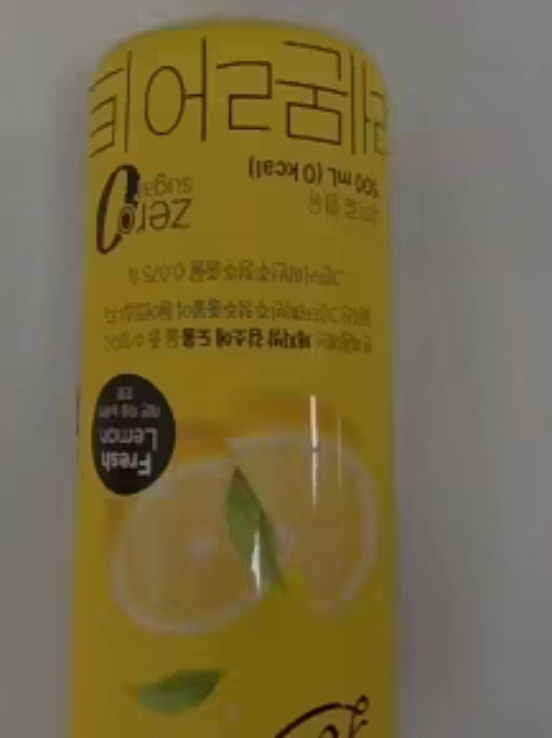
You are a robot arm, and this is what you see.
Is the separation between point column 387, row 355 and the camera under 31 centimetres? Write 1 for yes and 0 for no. 1
